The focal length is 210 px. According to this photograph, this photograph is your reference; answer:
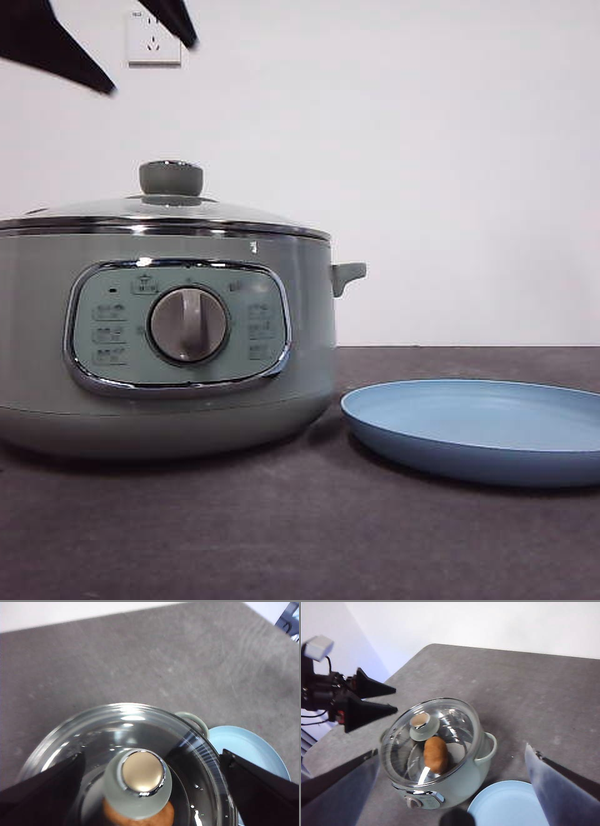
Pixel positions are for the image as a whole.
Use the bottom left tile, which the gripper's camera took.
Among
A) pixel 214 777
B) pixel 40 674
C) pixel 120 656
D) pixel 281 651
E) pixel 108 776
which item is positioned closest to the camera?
pixel 108 776

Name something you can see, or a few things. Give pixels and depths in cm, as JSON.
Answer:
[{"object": "potato", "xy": [161, 817], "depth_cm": 26.2}, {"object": "pale-green lid knob", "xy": [137, 782], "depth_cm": 19.5}]

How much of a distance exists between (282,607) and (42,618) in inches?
55.13

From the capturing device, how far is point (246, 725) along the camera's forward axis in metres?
0.51

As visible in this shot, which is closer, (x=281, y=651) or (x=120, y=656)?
(x=120, y=656)

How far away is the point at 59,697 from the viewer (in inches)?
18.30

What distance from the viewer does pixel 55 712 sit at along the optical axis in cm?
44.2

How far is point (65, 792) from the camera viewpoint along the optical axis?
106mm

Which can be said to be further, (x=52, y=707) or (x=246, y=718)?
(x=246, y=718)

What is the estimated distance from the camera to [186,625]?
719 millimetres

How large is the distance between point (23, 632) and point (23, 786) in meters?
0.60

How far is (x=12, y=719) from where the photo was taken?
16.51 inches

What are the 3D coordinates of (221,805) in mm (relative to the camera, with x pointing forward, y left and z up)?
(264, -89, -113)

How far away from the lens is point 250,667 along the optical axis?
0.65m

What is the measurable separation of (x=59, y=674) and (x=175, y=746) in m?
0.34

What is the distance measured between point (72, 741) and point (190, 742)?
0.16 metres

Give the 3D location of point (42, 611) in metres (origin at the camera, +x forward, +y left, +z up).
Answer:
(0.567, 0.279, 0.270)

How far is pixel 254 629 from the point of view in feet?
2.57
